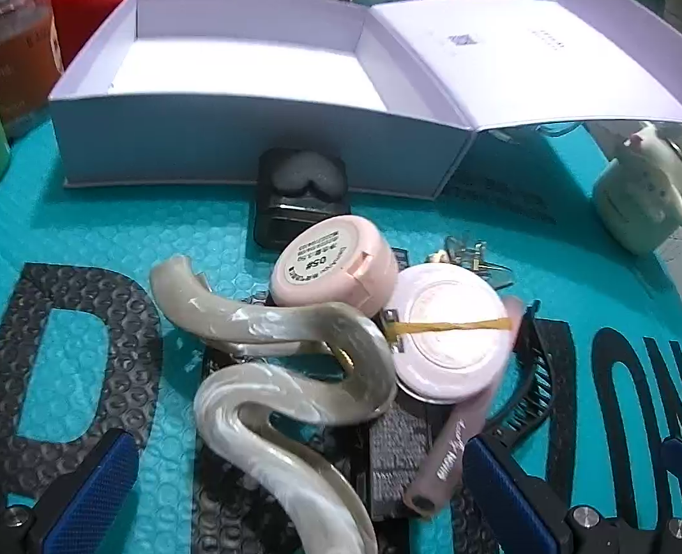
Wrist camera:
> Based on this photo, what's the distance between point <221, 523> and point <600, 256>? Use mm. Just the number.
342
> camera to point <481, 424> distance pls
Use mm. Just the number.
135
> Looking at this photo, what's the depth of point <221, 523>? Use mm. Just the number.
111
